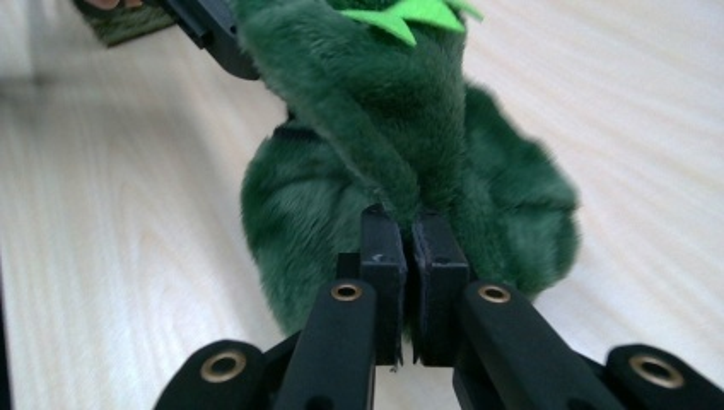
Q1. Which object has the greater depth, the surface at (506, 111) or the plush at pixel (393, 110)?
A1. The surface at (506, 111)

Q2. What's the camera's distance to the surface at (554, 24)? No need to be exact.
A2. 276 millimetres

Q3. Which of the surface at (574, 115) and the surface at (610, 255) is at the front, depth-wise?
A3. The surface at (610, 255)

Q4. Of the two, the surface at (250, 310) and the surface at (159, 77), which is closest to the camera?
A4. The surface at (250, 310)

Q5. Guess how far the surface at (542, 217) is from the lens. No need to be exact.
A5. 104 millimetres

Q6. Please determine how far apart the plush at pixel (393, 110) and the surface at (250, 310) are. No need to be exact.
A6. 124 millimetres

